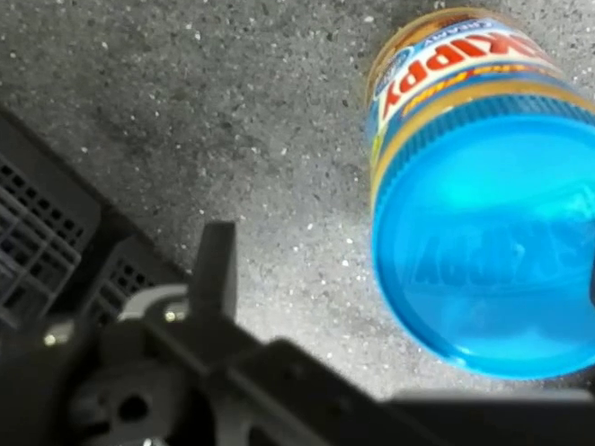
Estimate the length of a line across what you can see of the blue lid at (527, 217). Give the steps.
True size ≈ 6.8 cm
Edge pixels: (444, 358), (589, 114)
Apparent size = √((589 - 444)² + (358 - 114)²) = 284 px
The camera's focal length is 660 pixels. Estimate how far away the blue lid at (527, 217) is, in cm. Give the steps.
Distance = focal length × true size / apparent size = 660 × 6.8 / 284 = 15.8 cm
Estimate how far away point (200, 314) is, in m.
0.115
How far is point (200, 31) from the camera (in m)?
0.277
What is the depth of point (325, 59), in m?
0.278
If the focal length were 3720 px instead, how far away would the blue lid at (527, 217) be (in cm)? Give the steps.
Distance = focal length × true size / apparent size = 3720 × 6.8 / 284 = 89.1 cm
